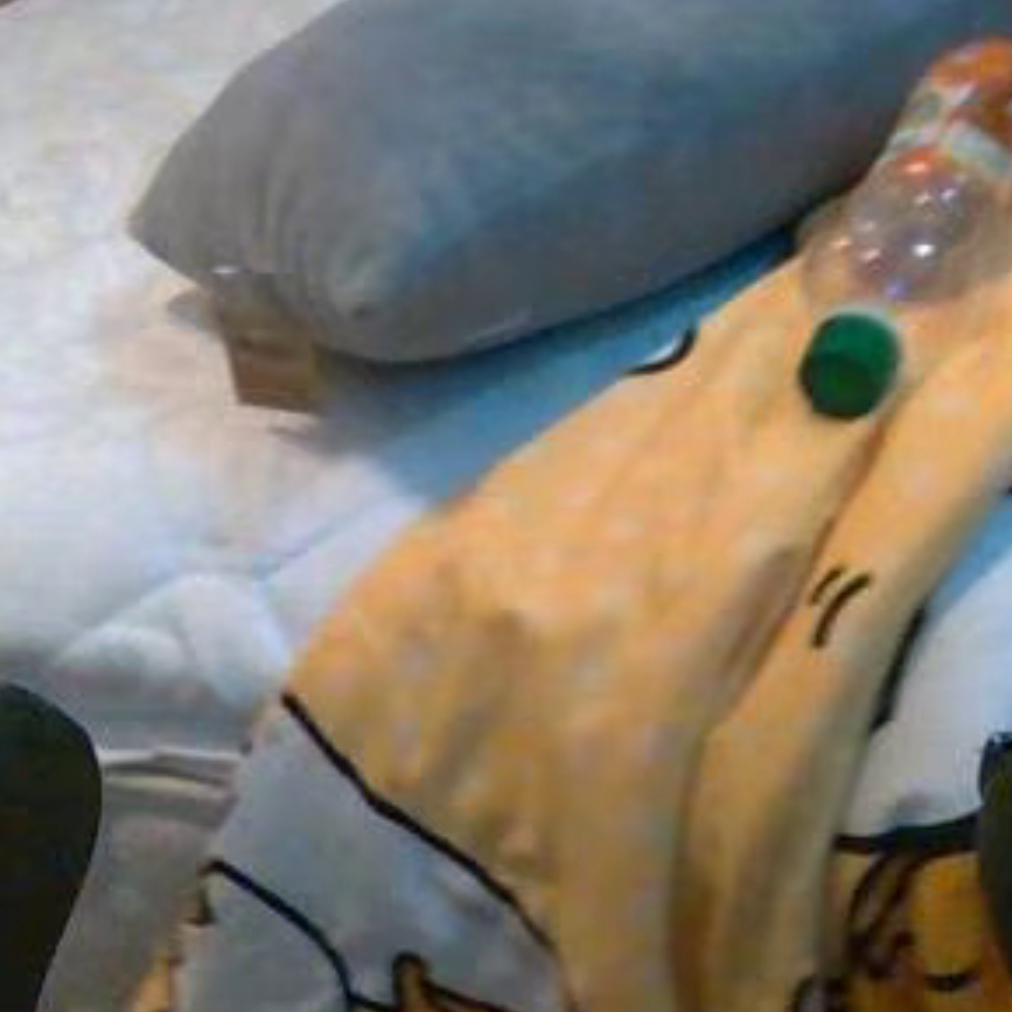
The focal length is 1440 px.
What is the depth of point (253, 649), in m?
0.561
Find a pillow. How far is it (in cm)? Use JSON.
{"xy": [572, 106], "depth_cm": 53.9}
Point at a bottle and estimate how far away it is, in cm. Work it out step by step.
Pixel: (898, 246)
Endpoints: (851, 193), (979, 257)
Apparent span = sqrt((979 - 851)^2 + (257 - 193)^2) = 143 px
Actual span ≈ 5.1 cm
Distance = focal length * actual span / apparent span = 1440 * 5.1 / 143 = 51.4 cm
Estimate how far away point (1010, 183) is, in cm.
50.2
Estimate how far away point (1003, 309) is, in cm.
46.3
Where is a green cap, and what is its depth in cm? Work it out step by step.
Pixel: (852, 358)
Endpoints: (824, 414), (873, 317)
Apparent span = sqrt((873 - 824)^2 + (414 - 317)^2) = 109 px
Actual span ≈ 3.3 cm
Distance = focal length * actual span / apparent span = 1440 * 3.3 / 109 = 43.6 cm
